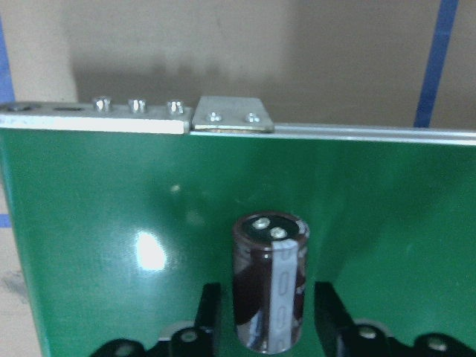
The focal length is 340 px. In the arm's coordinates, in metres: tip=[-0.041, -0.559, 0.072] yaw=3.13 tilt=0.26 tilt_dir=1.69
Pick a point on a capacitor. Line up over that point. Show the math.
Capacitor: at (270, 290)
Going straight down, the gripper lands at: (266, 303)
Gap right in the image ≈ -0.001 m
Gap up in the image ≈ 0.027 m
Image right, in the arm's axes = (cos(yaw), sin(yaw)) = (cos(3.13), sin(3.13)) = (-1.000, 0.012)
Image up, in the arm's axes = (-sin(yaw), cos(yaw)) = (-0.012, -1.000)
Move = gap right · image right + gap up · image up = -0.001 · (-1.000, 0.012) + 0.027 · (-0.012, -1.000) = (0.001, -0.027) m
New position = tip + move = (-0.041, -0.559) + (0.001, -0.027) = (-0.040, -0.586) m
Length of the move = √(0.001² + (-0.027)²) = 0.027 m
Lined up already (within 0.02 m)? 0.027 ≥ 0.02, so no
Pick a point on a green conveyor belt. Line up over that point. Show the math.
Green conveyor belt: at (386, 209)
Going straight down, the gripper lands at: (266, 303)
Gap right in the image ≈ 0.053 m
Gap up in the image ≈ 0.044 m
Image right, in the arm's axes = (cos(yaw), sin(yaw)) = (cos(3.13), sin(3.13)) = (-1.000, 0.012)
Image up, in the arm's axes = (-sin(yaw), cos(yaw)) = (-0.012, -1.000)
Move = gap right · image right + gap up · image up = 0.053 · (-1.000, 0.012) + 0.044 · (-0.012, -1.000) = (-0.054, -0.043) m
New position = tip + move = (-0.041, -0.559) + (-0.054, -0.043) = (-0.095, -0.602) m
Length of the move = √((-0.054)² + (-0.043)²) = 0.069 m
Lined up already (within 0.02 m)? 0.069 ≥ 0.02, so no
